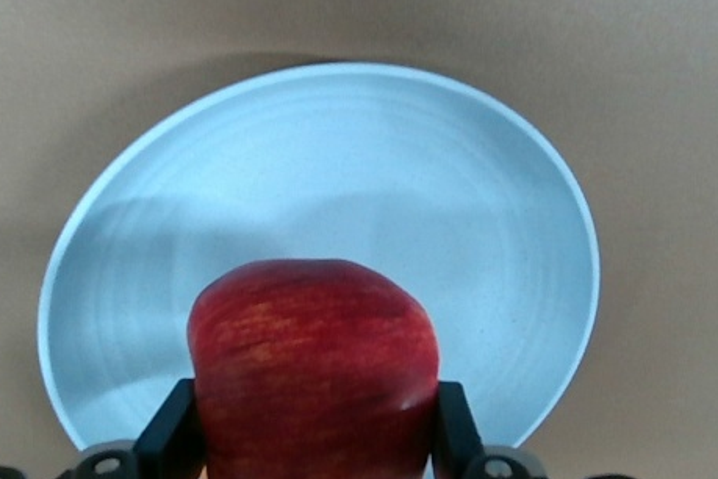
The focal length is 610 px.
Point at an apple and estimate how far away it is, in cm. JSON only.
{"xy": [315, 354], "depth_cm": 11.8}
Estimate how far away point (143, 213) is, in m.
0.197
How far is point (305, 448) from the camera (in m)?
0.115
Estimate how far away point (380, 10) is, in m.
0.199
